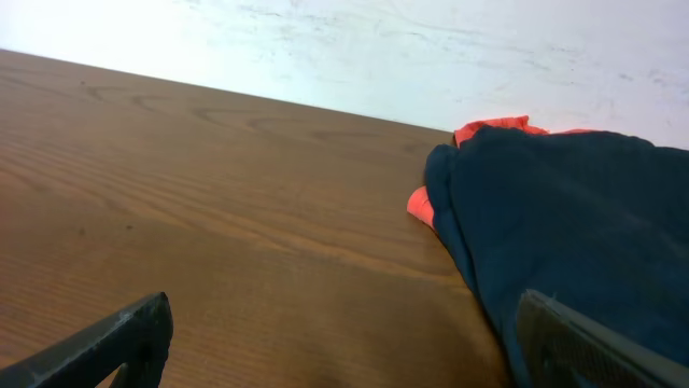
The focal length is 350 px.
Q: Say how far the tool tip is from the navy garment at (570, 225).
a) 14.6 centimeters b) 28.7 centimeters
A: b) 28.7 centimeters
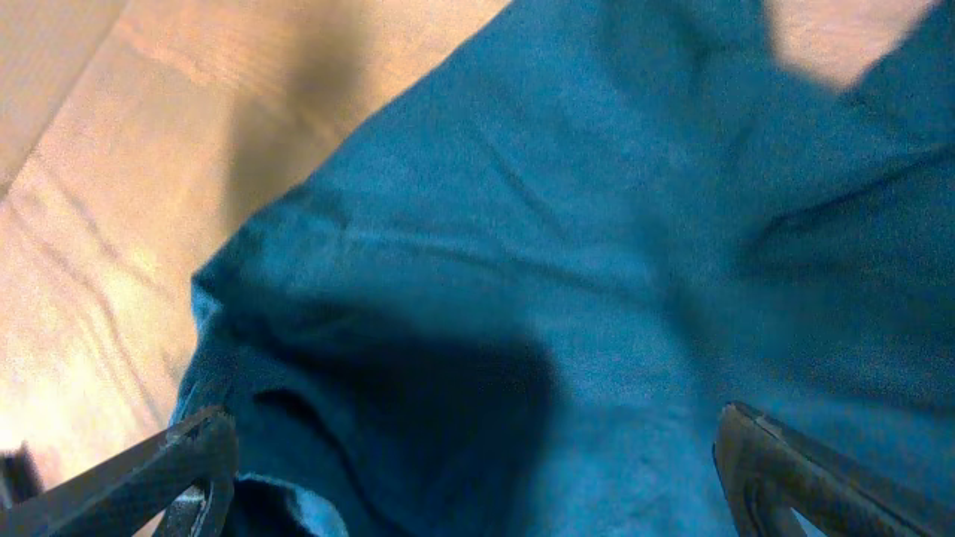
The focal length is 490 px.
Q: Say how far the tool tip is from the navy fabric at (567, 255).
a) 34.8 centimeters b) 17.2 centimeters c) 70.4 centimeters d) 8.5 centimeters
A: b) 17.2 centimeters
